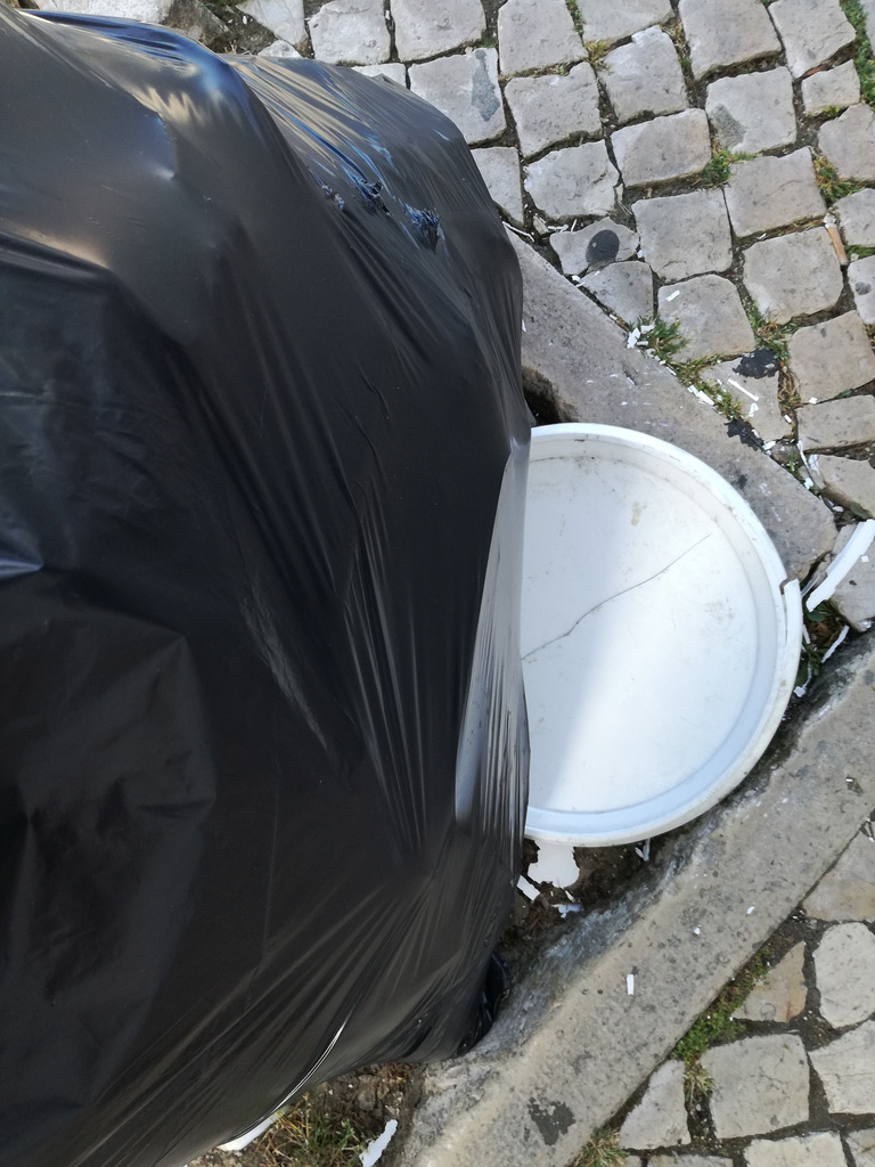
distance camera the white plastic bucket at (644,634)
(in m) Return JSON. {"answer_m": 0.859}
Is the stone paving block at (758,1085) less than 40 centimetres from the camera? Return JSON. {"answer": false}
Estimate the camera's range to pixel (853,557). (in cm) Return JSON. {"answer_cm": 90.1}
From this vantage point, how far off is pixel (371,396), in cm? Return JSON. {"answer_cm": 59.4}
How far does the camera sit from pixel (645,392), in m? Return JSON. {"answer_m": 0.940}
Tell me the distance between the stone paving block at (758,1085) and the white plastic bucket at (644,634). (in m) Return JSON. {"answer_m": 0.357}
